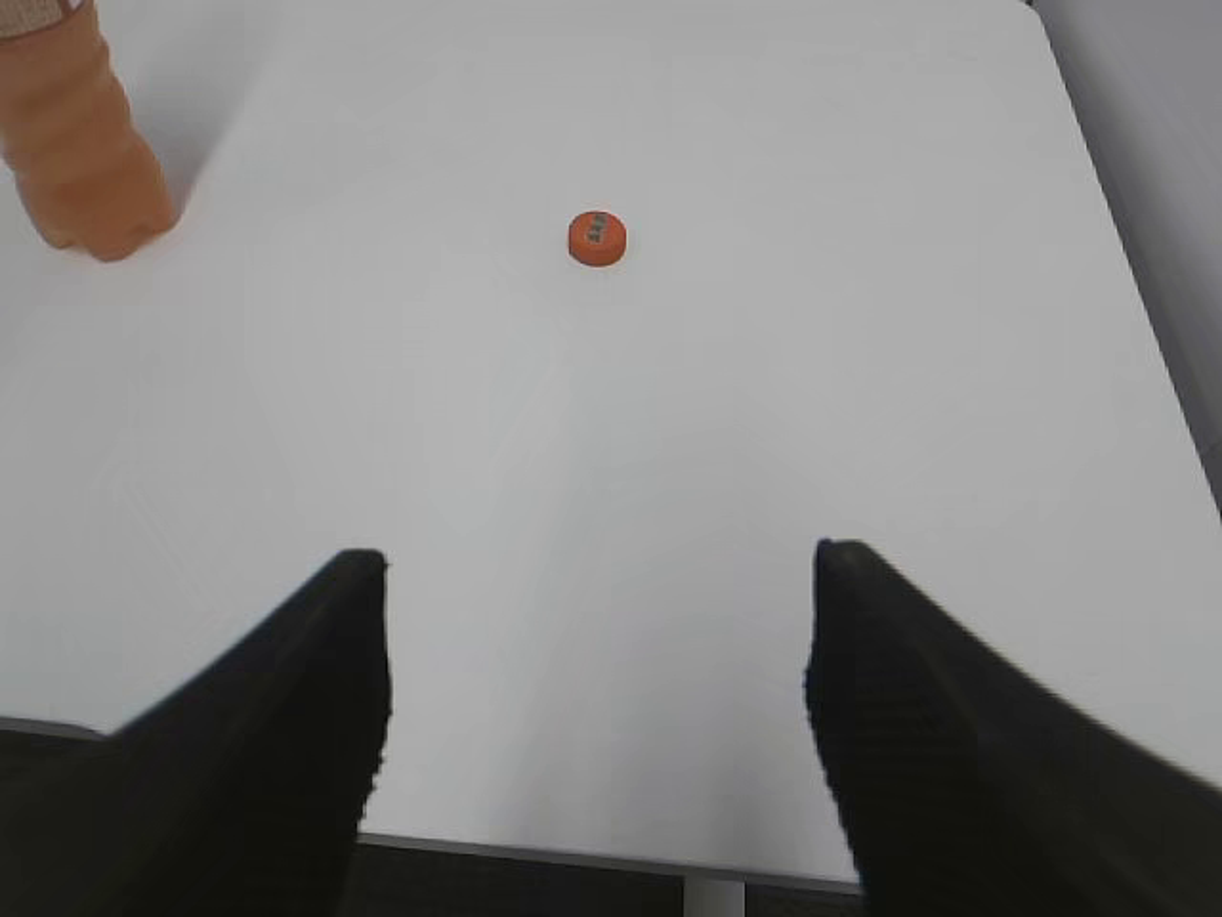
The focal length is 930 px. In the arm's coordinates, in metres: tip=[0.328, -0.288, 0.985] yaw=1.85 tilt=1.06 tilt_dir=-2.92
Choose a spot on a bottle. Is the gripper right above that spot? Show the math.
Bottle: at (90, 182)
Going straight down, the gripper lands at: (525, 908)
Gap right in the picture ≈ -0.202 m
Gap up in the picture ≈ 0.286 m
Picture right, in the arm's axes = (cos(yaw), sin(yaw)) = (cos(1.85), sin(1.85)) = (-0.276, 0.961)
Picture up, in the arm's axes = (-sin(yaw), cos(yaw)) = (-0.961, -0.276)
Move = gap right × picture right + gap up × picture up = -0.202 × (-0.276, 0.961) + 0.286 × (-0.961, -0.276) = (-0.219, -0.273) m
New position = tip + move = (0.328, -0.288) + (-0.219, -0.273) = (0.109, -0.561) m
Length of the move = √((-0.219)² + (-0.273)²) = 0.350 m
Lined up (within 0.02 m)? 0.350 ≥ 0.02, so no
